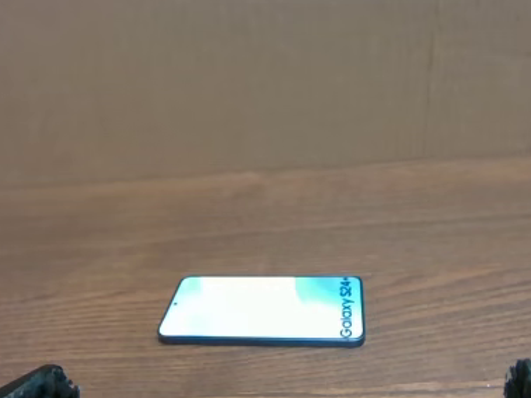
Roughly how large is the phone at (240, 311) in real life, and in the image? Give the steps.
Actual size ≈ 16.0 cm
Edges: (166, 311), (363, 311)
Apparent size = 363 - 166 = 197 px
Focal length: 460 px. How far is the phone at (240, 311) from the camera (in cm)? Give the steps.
Depth = focal length * actual size / apparent size = 460 * 16.0 / 197 = 37.4 cm
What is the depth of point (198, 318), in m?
0.36
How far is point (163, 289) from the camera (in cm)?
41.3
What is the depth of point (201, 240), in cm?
48.2
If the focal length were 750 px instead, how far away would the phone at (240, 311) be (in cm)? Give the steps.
Depth = focal length * actual size / apparent size = 750 * 16.0 / 197 = 60.9 cm
